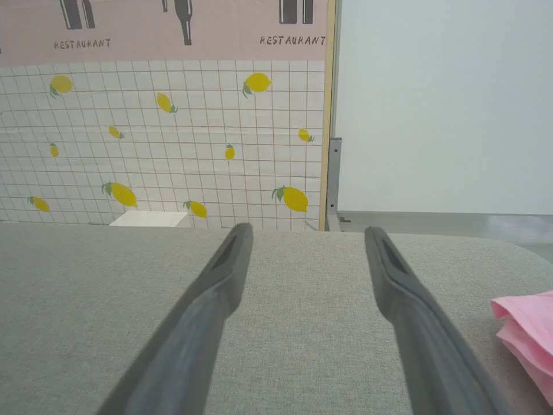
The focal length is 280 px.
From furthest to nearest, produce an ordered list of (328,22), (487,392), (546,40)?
1. (546,40)
2. (328,22)
3. (487,392)

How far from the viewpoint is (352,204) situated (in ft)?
3.608

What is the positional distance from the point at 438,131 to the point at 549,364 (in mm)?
928

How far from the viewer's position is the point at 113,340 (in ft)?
0.847

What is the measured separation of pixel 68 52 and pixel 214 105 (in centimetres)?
43.8

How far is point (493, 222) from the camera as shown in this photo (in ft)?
3.521

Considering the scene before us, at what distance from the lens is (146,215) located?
1.006 m

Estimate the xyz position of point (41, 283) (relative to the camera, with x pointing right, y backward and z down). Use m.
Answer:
(-0.265, -0.334, 0.086)

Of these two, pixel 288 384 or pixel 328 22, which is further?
pixel 328 22

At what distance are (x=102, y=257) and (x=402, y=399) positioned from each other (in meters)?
0.376

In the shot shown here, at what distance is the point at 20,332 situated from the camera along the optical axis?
270 millimetres

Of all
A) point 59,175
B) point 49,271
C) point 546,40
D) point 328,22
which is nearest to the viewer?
point 49,271

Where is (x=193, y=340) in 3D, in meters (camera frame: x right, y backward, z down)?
(-0.019, -0.066, 0.030)

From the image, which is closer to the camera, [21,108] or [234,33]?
[234,33]

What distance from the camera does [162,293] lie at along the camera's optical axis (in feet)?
1.026

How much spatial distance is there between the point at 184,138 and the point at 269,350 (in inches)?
30.87

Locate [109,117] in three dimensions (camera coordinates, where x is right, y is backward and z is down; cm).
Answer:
(-50.7, -89.8, -27.4)

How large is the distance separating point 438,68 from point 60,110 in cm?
119.1

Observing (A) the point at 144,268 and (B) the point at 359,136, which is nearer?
(A) the point at 144,268

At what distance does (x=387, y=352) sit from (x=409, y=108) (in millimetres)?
900

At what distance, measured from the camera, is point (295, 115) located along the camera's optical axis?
0.823 m

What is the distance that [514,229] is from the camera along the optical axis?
108.1cm

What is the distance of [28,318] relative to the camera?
28.6 centimetres
